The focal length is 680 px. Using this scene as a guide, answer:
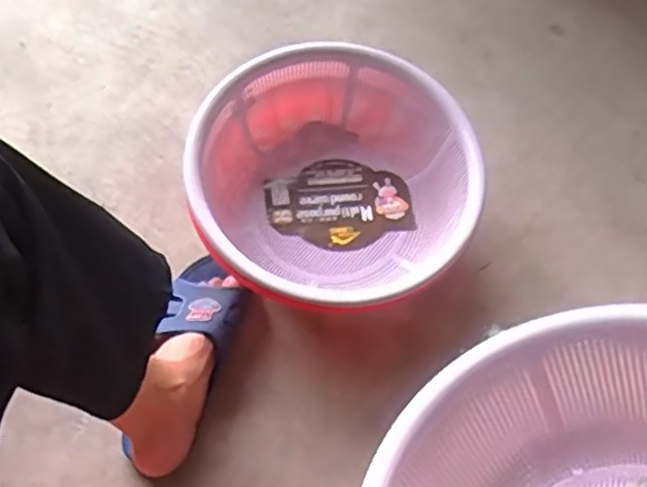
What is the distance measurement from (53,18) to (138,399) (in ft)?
2.278

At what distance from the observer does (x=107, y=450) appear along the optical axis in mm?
754

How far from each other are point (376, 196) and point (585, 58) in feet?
1.461

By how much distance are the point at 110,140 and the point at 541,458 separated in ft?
2.289

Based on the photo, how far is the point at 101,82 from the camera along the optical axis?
0.996 meters

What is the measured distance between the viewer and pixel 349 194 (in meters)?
0.885

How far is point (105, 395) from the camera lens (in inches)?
22.24

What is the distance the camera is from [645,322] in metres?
0.477

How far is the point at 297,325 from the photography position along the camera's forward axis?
818 mm

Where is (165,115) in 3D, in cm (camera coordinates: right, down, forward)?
(-22.7, -18.4, 97.1)

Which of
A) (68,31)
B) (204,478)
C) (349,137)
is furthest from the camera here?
(68,31)

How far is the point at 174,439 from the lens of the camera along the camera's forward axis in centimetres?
70.1

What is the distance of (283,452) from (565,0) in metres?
0.856

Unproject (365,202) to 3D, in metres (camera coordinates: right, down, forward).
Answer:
(0.054, -0.053, 0.882)

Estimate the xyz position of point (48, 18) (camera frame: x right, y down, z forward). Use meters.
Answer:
(-0.430, -0.353, 1.059)

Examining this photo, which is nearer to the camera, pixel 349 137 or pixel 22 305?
pixel 22 305

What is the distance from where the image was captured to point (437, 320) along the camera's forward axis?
86.8 centimetres

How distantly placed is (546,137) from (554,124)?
3.1cm

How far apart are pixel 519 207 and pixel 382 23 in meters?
0.384

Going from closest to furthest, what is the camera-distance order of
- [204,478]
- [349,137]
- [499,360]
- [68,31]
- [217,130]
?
1. [499,360]
2. [204,478]
3. [217,130]
4. [349,137]
5. [68,31]

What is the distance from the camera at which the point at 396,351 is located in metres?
0.826

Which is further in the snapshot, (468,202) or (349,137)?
(349,137)

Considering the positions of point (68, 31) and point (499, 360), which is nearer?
point (499, 360)
